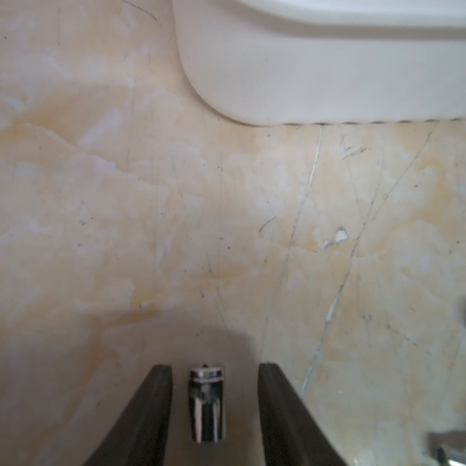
From where this photo was taken, how far away is the small chrome socket? No need to be exact. Tell me briefly.
=> Around 9 centimeters.
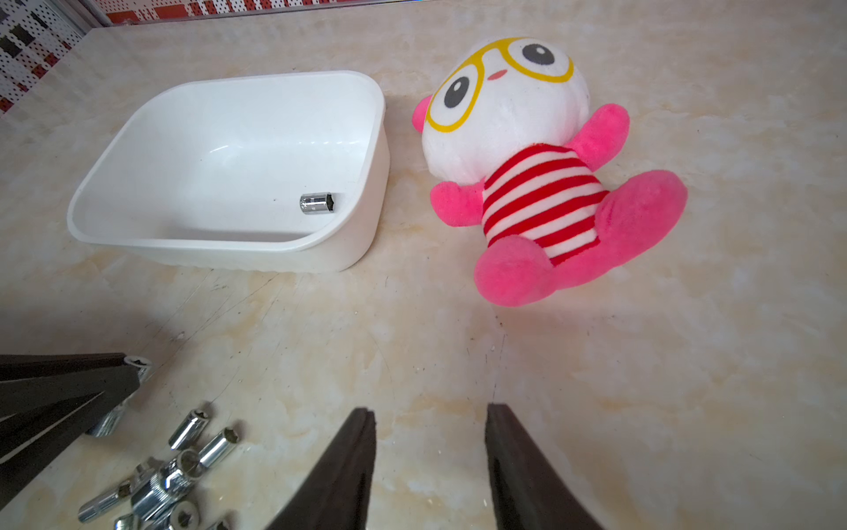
From where this photo was taken, how far away is the storage box at pixel (229, 247)? No need to be exact. Tell me briefly.
=> Around 19 centimeters.
